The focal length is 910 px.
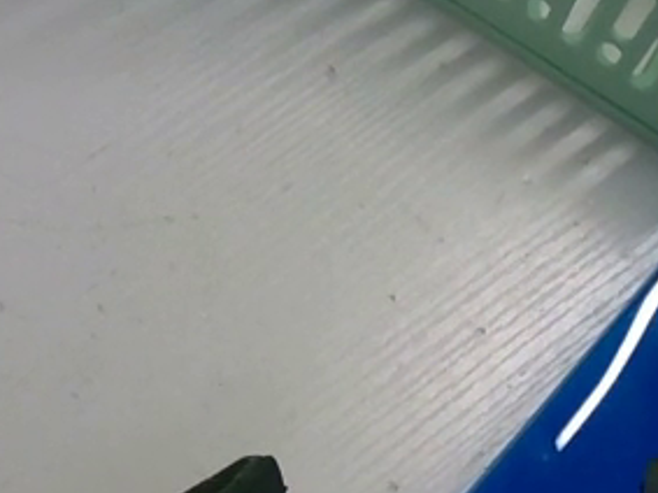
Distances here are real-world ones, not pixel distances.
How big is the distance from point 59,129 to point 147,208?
0.109ft

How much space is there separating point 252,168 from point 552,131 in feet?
0.298

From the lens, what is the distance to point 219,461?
25.1 centimetres

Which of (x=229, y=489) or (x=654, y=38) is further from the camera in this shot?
(x=654, y=38)

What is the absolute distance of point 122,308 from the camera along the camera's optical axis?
26.4 centimetres

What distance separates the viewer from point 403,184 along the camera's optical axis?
0.274 metres

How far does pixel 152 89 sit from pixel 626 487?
17.8 cm

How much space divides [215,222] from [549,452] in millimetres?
115

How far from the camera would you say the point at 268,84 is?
11.14 inches

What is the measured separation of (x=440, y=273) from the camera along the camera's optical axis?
0.267 meters

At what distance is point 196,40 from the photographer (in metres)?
0.287

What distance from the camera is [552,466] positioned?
0.247m

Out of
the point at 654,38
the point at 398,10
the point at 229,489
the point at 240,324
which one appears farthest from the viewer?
the point at 398,10

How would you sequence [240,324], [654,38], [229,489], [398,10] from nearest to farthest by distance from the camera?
[229,489]
[654,38]
[240,324]
[398,10]

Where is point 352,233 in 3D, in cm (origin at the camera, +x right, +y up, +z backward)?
(0.7, 0.3, -27.0)

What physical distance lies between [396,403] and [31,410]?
3.83 inches

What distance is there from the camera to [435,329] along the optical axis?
262 millimetres

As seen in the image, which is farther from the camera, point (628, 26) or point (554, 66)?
point (554, 66)

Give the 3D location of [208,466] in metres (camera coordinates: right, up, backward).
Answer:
(-0.033, -0.060, -0.251)

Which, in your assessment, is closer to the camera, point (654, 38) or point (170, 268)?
point (654, 38)

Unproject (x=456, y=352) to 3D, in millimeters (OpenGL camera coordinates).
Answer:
(37, -30, -260)

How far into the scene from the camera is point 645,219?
0.272m

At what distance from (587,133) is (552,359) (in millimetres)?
72
